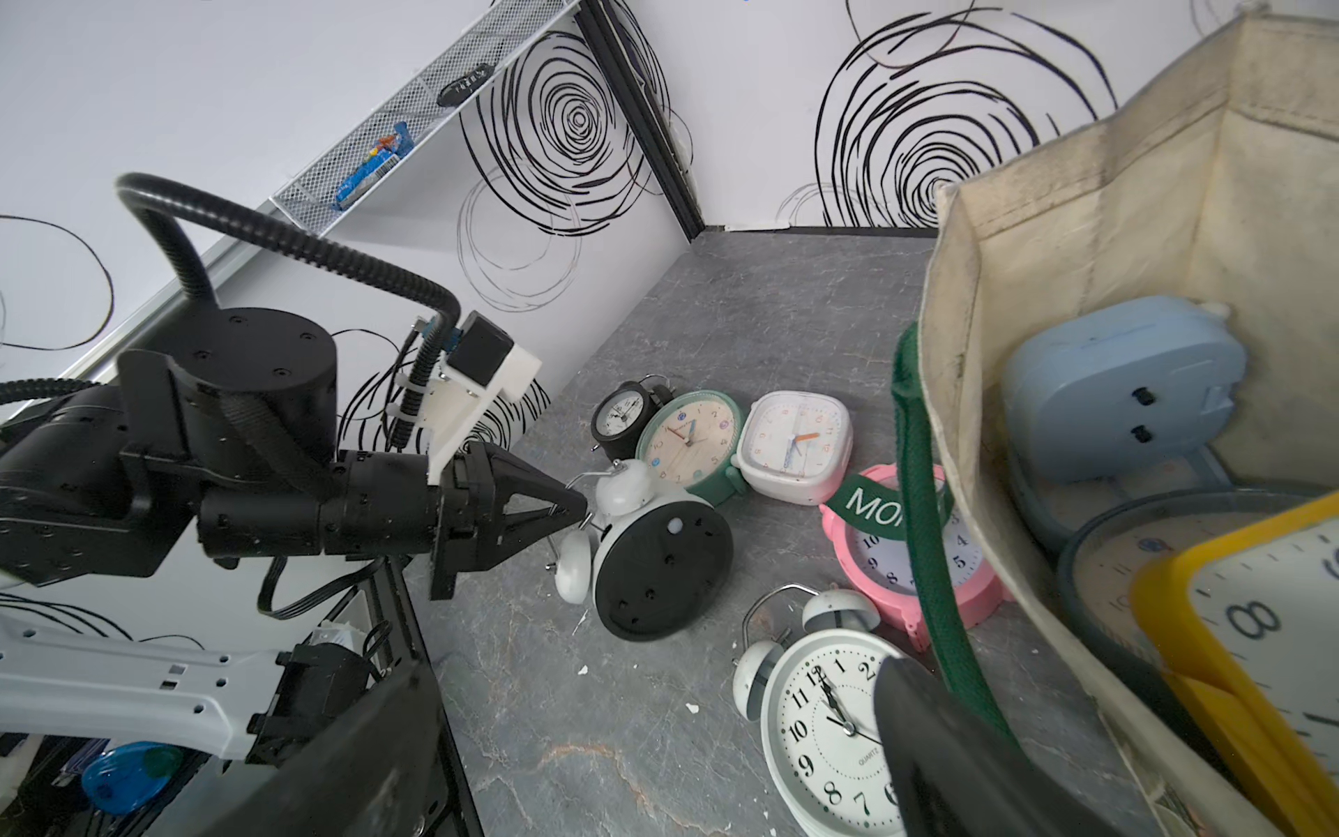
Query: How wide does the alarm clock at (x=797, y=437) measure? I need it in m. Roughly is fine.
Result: 0.10 meters
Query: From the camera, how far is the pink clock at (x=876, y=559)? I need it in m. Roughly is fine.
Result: 0.33 meters
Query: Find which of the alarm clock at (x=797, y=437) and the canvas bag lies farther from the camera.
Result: the alarm clock
